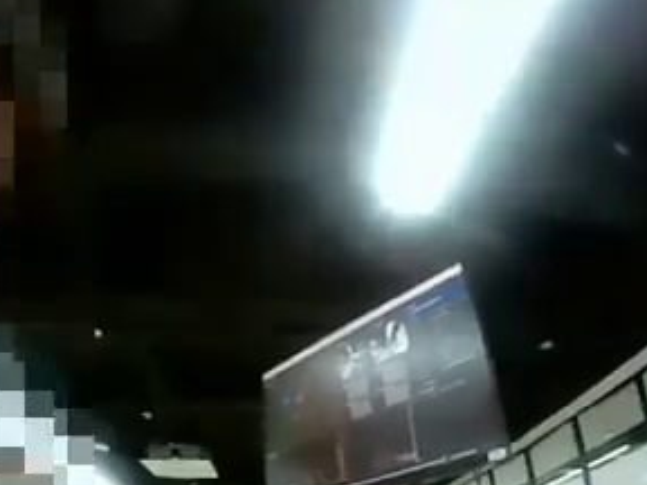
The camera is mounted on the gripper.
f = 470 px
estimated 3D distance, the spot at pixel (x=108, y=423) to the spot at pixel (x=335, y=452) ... 3.93 m
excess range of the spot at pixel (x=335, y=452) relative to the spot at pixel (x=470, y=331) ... 0.12 m
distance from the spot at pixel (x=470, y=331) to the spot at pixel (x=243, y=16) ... 1.52 m
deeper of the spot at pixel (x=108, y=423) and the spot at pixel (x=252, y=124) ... the spot at pixel (x=108, y=423)
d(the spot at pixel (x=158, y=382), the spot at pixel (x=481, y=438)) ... 3.33 m
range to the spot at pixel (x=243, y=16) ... 1.70 m
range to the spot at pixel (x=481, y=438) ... 0.65 m
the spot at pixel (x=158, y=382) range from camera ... 3.49 m
